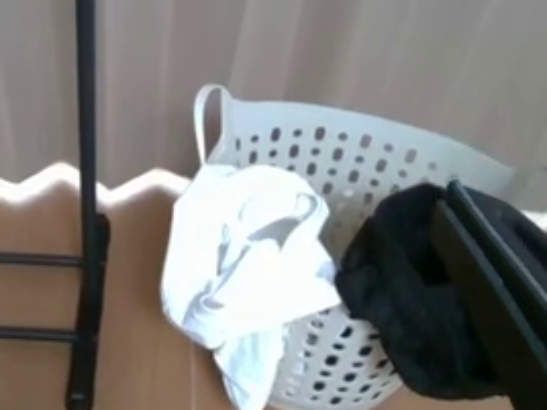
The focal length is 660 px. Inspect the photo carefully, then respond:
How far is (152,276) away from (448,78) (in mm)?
598

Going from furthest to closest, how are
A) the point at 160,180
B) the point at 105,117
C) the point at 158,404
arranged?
the point at 160,180
the point at 105,117
the point at 158,404

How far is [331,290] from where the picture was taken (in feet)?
2.478

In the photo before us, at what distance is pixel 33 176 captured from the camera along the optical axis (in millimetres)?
1247

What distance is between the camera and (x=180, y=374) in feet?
3.340

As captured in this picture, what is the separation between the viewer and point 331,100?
1183mm

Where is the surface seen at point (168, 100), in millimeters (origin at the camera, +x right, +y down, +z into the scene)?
(-193, -190, 1209)

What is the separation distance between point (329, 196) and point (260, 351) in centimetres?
39.3

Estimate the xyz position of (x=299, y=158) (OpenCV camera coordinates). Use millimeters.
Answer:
(36, -74, 1086)

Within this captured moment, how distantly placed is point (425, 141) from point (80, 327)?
23.40 inches

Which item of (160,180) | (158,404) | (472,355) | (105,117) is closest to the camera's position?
(472,355)

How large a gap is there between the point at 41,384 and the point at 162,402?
0.184 meters

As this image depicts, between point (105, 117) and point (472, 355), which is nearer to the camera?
point (472, 355)

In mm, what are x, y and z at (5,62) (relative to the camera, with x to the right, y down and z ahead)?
(-441, -238, 1051)

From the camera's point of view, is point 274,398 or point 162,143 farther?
point 162,143

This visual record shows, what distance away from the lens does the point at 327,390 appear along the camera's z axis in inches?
36.27

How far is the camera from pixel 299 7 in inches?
42.93

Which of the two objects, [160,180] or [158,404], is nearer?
[158,404]

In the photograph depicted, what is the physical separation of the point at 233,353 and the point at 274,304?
0.359 feet

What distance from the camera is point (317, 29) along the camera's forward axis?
1.110m

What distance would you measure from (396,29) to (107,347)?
0.676 meters

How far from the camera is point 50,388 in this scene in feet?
3.121

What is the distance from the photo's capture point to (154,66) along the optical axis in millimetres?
1146
